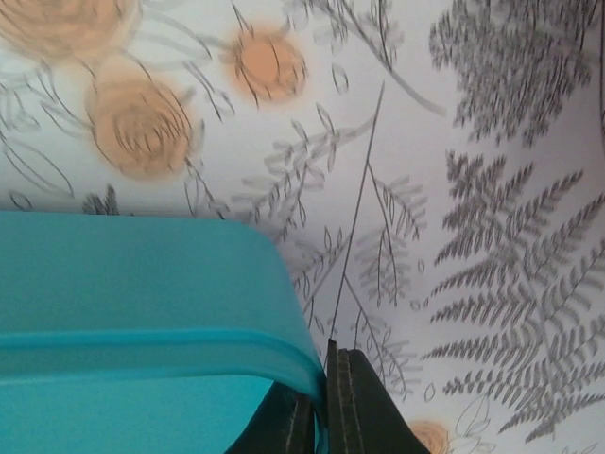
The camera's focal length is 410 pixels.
**Question:** Need to know how much deeper the spot at pixel (218, 422) is than the spot at pixel (441, 122). I need it in centimeters.
**Answer:** 2.2

**Question:** Find out if the spot at pixel (327, 32) is farther than 7 cm from the camera
(Y/N)
**Answer:** Y

**Question:** i need the depth for the spot at pixel (416, 357)
I need it in centimeters.
**Answer:** 16.2

**Question:** depth of the spot at pixel (435, 76)
I need it in centimeters.
**Answer:** 12.2

